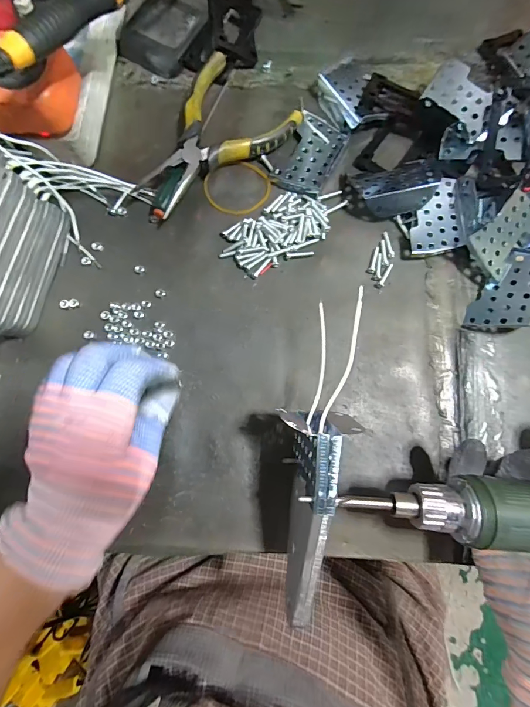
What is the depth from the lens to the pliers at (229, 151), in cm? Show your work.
Opposite edges: (226, 61), (130, 195)
True span across the view: about 14.1 cm
Span in the image = sqrt((226 - 130)^2 + (195 - 61)^2) = 165 px
Focal length: about 360 px
Distance from the camera = focal length * true span / span in the image = 360 * 14.1 / 165 = 30.8 cm
